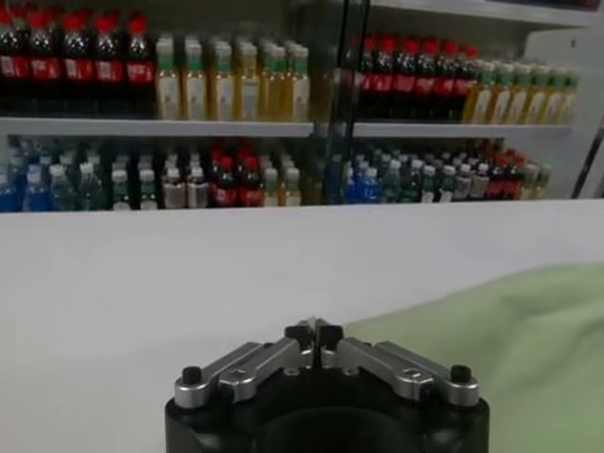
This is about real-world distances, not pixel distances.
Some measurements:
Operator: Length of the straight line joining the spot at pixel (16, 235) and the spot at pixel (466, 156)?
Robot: roughly 149 cm
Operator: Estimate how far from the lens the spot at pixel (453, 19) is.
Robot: roughly 151 cm
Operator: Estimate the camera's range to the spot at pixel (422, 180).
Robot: roughly 139 cm
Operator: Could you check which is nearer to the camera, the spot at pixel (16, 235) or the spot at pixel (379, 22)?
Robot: the spot at pixel (16, 235)
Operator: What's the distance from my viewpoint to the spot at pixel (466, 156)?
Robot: roughly 155 cm
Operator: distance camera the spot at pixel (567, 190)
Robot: roughly 155 cm
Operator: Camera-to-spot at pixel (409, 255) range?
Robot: roughly 43 cm
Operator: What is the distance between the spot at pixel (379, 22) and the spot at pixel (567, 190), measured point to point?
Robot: roughly 93 cm
